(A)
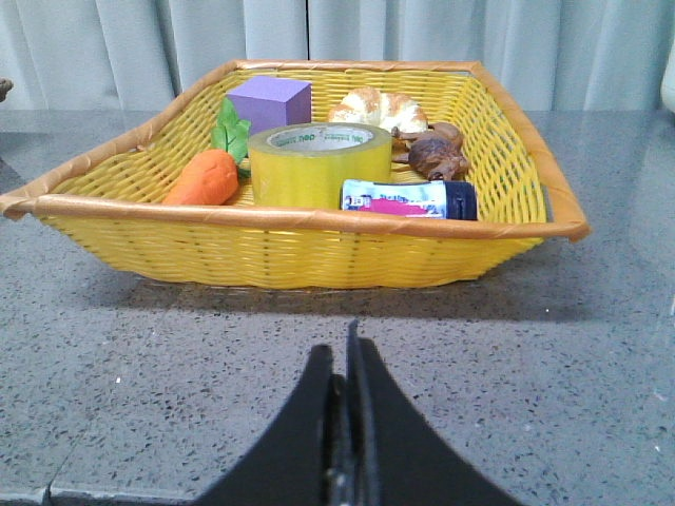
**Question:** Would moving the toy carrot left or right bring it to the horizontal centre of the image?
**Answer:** right

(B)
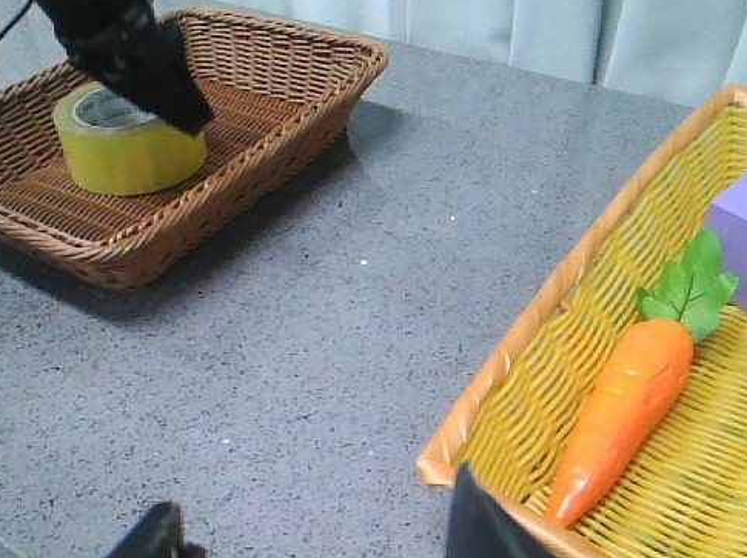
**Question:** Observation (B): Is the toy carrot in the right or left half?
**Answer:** right

